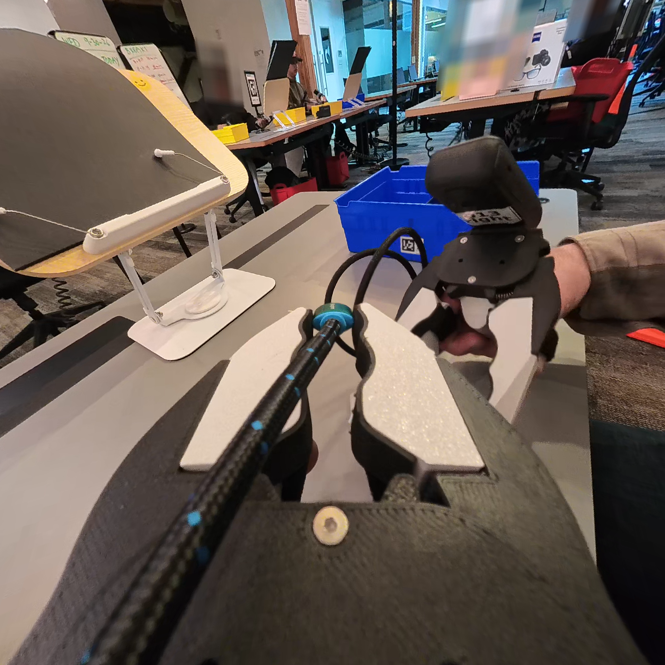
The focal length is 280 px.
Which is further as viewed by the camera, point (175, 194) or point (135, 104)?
point (135, 104)

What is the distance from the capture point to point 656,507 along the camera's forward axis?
0.218 metres

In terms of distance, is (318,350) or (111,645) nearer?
(111,645)

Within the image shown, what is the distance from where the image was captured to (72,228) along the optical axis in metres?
0.288

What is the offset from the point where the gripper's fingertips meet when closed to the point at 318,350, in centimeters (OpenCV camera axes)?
(-0.5, 1.6, -5.1)

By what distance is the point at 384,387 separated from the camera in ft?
0.271

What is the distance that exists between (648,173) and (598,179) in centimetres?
64.1

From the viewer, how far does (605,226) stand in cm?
180.5

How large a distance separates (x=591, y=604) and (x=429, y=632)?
0.090 feet

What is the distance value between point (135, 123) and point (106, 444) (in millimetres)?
426

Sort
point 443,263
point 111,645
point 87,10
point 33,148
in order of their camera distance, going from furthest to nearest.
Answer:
point 87,10
point 33,148
point 443,263
point 111,645

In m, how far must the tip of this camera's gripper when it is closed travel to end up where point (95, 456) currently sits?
0.334

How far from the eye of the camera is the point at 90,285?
7.903 feet

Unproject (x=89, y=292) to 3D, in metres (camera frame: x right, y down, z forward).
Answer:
(-2.006, -0.333, 2.300)

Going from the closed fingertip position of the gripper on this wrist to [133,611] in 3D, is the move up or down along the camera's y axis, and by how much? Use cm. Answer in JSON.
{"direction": "down", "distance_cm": 5.0}

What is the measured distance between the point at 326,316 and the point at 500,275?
15.0cm

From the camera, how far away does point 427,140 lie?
4.358 metres

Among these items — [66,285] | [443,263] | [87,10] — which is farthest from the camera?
[87,10]

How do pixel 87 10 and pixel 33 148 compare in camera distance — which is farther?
pixel 87 10

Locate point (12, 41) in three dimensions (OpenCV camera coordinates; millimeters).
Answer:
(-429, -389, 373)

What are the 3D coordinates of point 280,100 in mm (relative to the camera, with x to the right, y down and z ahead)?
(-448, -2005, 2413)

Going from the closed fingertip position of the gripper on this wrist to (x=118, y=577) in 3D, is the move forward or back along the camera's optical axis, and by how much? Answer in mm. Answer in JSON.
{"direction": "back", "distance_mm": 98}

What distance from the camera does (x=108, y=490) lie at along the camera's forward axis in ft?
0.191

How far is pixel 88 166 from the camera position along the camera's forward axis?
33.6 cm

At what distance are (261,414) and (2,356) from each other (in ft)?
7.797

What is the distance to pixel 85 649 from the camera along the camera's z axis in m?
0.037

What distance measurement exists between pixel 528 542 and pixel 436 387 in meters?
0.039
